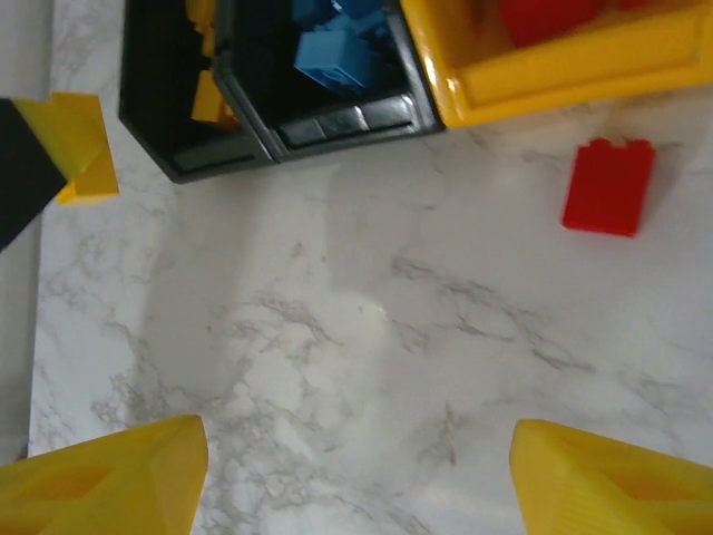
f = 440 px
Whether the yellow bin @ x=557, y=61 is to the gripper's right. yes
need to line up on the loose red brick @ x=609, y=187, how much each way Move the gripper 112 millimetres right and 24 millimetres up.
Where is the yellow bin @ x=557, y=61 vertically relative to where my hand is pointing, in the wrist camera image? Roughly 76 millimetres up.
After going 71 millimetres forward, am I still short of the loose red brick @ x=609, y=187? yes
